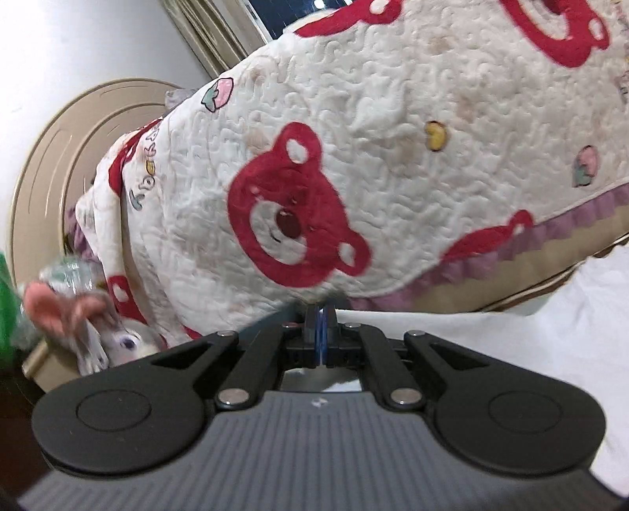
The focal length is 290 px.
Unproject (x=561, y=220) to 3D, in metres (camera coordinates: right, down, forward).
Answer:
(0.388, -0.039, 0.343)

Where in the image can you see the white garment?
(491, 345)

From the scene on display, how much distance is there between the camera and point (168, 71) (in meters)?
2.345

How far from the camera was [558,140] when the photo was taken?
0.290 metres

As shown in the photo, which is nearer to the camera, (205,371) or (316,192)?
(205,371)

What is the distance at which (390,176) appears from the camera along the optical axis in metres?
0.401

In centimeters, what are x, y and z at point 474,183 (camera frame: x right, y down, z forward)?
(22.2, -8.8, 36.6)

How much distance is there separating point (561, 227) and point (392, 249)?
0.966 ft

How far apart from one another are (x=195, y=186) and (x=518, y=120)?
21.94 inches

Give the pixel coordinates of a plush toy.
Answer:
[130, 338]

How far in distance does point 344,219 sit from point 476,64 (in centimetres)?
30.7

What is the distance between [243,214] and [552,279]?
574 millimetres

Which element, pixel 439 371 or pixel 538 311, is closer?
pixel 439 371

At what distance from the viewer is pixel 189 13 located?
2.478 meters

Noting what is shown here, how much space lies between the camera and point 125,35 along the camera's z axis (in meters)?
1.872

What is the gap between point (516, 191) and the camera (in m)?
0.350

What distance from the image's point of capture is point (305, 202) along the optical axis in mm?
458

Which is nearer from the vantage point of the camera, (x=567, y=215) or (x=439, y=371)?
(x=439, y=371)

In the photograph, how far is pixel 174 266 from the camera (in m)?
0.562

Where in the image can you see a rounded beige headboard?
(39, 176)
